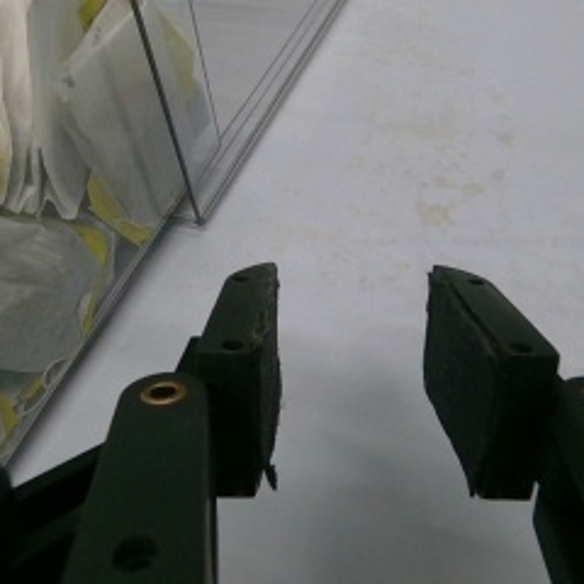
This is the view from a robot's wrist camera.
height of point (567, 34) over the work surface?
0.0cm
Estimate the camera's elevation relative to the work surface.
12.5cm
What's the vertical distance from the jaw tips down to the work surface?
3.2cm
